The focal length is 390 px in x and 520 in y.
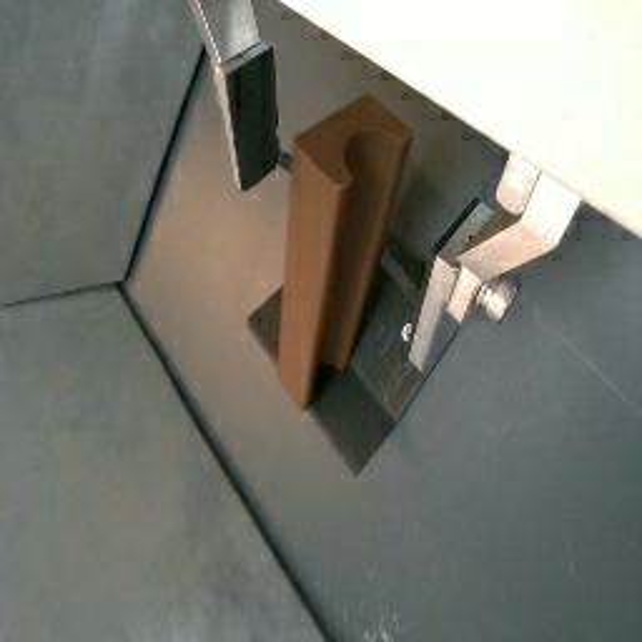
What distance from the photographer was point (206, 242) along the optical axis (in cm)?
36.8

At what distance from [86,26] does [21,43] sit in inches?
2.27

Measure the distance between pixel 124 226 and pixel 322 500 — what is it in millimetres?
289

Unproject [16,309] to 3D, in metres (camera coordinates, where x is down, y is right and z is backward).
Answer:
(-0.009, -0.332, -0.432)

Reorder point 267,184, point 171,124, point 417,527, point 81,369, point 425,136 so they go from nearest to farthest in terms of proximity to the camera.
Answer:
point 425,136 < point 417,527 < point 267,184 < point 171,124 < point 81,369

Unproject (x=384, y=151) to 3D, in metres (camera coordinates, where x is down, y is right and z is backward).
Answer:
(-0.056, 0.032, -0.173)

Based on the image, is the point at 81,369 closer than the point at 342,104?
No

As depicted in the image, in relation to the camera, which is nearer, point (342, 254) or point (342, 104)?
point (342, 254)

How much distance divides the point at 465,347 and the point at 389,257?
3.10 inches

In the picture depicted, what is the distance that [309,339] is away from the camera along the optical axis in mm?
215

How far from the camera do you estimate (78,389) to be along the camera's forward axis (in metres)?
0.395

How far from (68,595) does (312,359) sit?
0.917 feet

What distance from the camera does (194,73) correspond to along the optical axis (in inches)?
14.18

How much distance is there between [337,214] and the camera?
156 millimetres

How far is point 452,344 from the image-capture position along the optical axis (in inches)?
10.17

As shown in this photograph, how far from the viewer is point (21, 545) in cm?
34.3

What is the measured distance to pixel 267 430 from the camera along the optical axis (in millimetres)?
346

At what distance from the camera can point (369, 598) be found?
304mm

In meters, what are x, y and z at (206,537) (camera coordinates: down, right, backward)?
(0.144, -0.095, -0.344)

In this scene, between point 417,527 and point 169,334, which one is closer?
point 417,527

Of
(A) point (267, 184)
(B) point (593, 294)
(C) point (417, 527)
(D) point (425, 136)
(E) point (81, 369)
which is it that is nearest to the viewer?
(B) point (593, 294)

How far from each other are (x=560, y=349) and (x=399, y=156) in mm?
137

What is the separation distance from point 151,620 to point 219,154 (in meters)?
0.305
